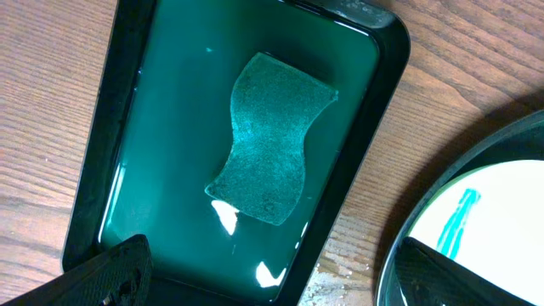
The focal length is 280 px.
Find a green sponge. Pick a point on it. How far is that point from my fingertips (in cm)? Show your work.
Where the fingertips would meet: at (271, 251), depth ≈ 9.5 cm
Green sponge: at (280, 98), depth ≈ 19.8 cm
Forward = object depth − fingertip depth = 19.8 − 9.5 = 10.3 cm
Right of the fingertips ≈ 0.6 cm
Down from the fingertips ≈ -7.3 cm
Distance = √(forward² + right² + down²) = √(10.3² + 0.6² + (-7.3)²) = 12.6 cm
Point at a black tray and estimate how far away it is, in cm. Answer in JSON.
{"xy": [372, 20], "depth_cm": 19.2}
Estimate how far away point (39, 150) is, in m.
0.233
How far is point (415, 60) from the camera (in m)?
0.222
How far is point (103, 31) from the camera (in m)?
0.213
